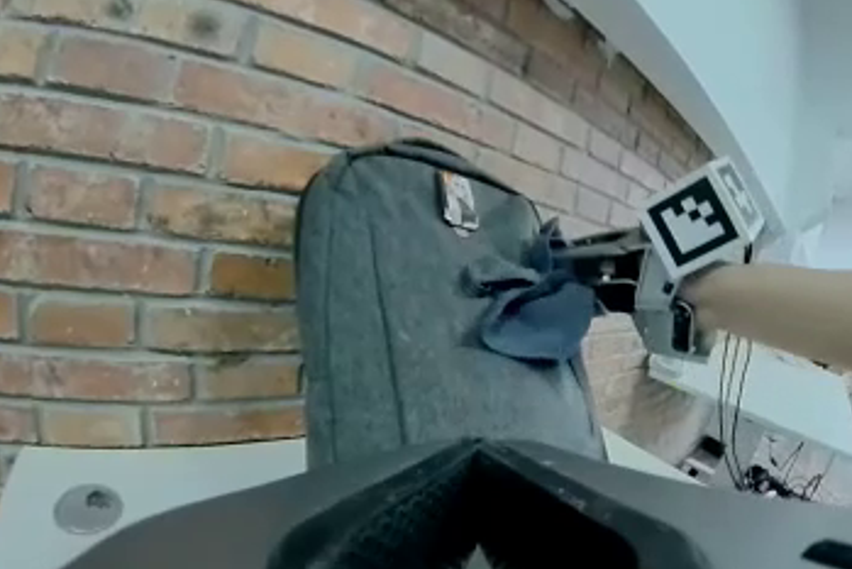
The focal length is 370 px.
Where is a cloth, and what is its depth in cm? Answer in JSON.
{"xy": [540, 313], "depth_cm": 32.3}
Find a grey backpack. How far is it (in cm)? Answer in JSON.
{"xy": [399, 369], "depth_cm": 23.2}
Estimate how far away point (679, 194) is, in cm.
24.2
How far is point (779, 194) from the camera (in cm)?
134.0
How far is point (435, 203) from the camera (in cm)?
37.6
